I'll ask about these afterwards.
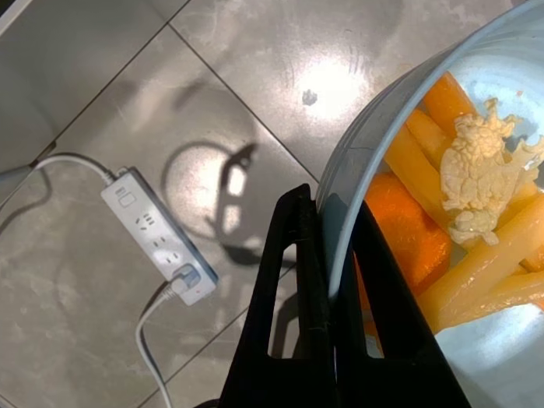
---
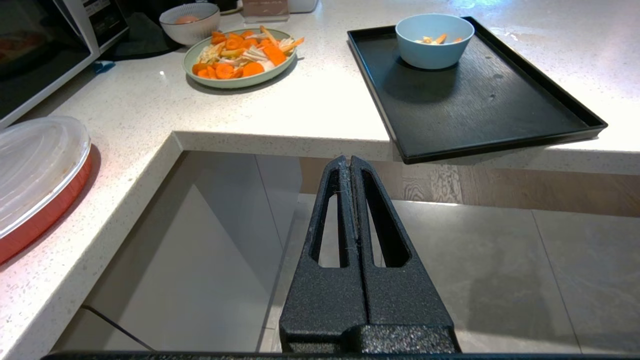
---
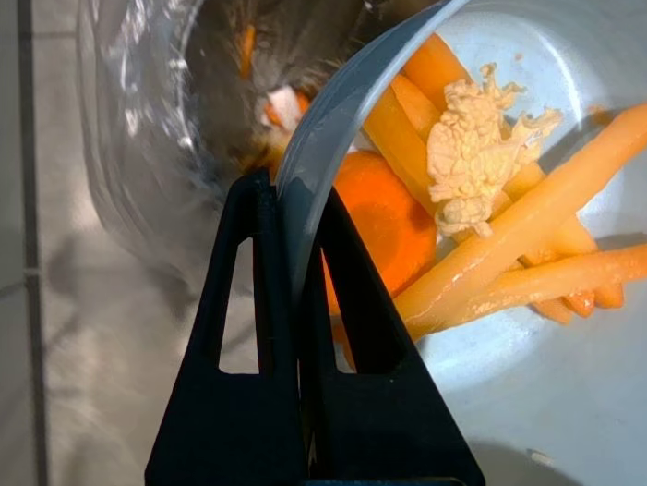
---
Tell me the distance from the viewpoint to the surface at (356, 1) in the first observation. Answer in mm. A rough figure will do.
696
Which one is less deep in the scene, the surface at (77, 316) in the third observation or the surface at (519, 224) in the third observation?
surface at (519, 224) in the third observation
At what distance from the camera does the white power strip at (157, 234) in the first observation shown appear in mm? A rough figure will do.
722
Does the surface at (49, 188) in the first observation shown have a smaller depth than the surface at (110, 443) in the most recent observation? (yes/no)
no
